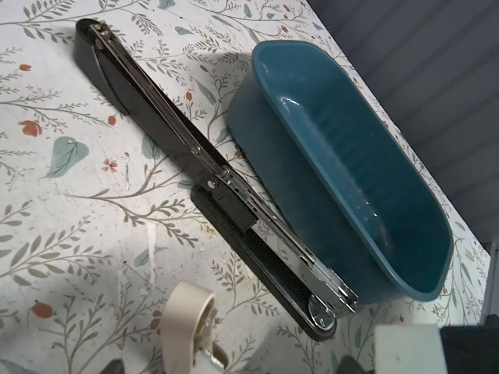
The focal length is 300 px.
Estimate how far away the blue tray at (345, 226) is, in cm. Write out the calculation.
Actual size: about 21.8 cm
Edges: (252, 58), (427, 300)
Size in the image = sqrt((427 - 252)^2 + (300 - 58)^2) = 299 px
Depth = focal length * actual size / size in the image = 300 * 21.8 / 299 = 21.9 cm
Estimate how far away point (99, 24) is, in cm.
22.0
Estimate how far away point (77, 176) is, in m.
0.192
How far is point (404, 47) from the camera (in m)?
0.578
